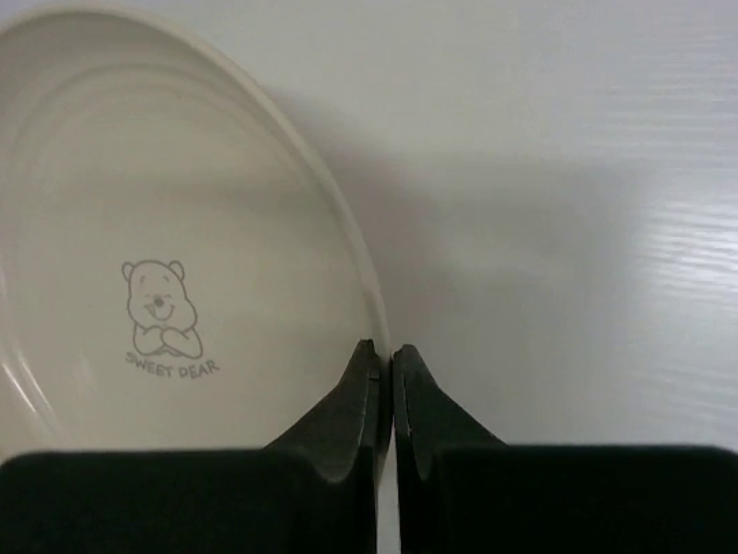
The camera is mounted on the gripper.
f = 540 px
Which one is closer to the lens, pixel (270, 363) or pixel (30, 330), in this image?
Pixel (270, 363)
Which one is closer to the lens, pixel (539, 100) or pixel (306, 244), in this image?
Pixel (306, 244)
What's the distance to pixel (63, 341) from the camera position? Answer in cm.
20.4 centimeters
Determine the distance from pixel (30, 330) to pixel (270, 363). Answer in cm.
10.3 centimeters
